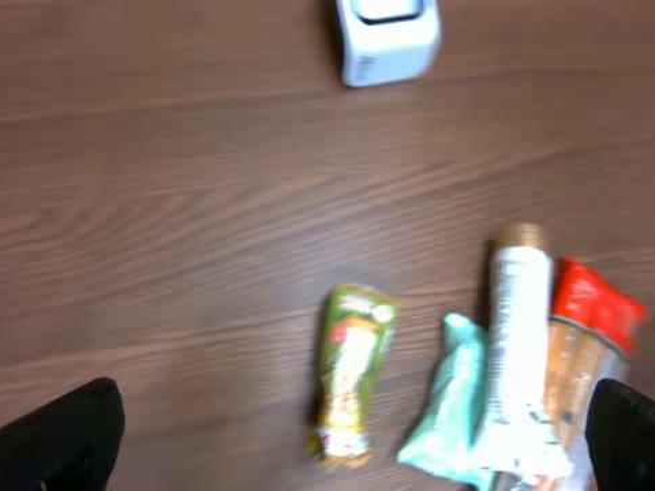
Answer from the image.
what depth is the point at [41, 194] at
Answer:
38.7cm.
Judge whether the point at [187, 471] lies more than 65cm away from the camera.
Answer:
No.
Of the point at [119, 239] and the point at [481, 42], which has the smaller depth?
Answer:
The point at [119, 239].
